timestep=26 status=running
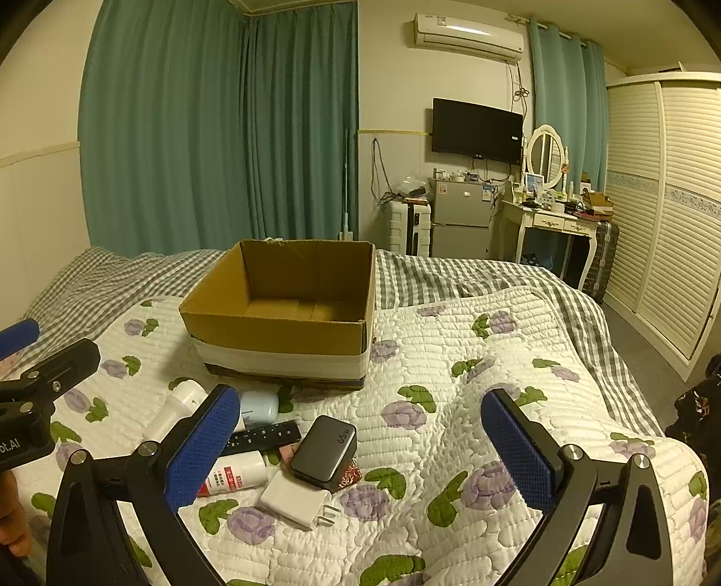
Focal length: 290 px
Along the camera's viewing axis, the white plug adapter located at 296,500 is 19.4 cm out.
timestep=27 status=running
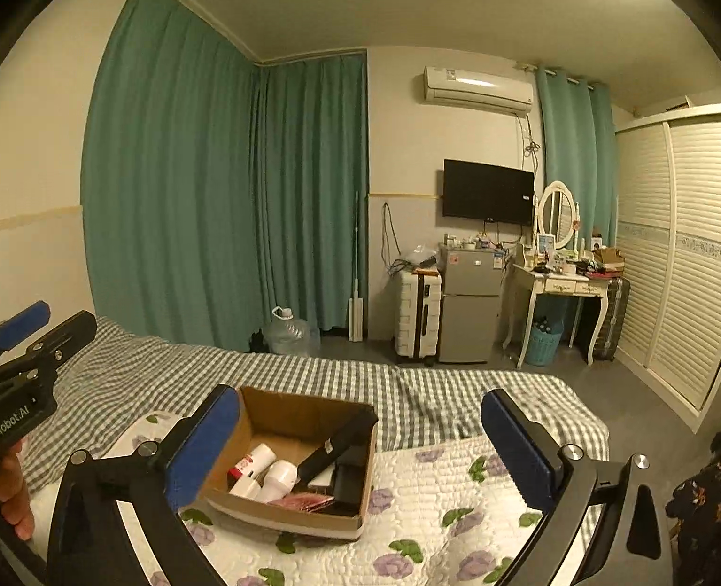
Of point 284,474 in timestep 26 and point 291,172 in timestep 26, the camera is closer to point 284,474 in timestep 26.
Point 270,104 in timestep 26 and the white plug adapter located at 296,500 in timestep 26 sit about 251.4 cm from each other.
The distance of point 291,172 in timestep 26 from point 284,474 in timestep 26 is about 227.8 cm.
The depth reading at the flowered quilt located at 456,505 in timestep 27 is 31.5 cm.
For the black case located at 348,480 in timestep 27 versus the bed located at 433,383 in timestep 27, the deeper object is the bed.
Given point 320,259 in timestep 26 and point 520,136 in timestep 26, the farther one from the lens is point 520,136 in timestep 26.
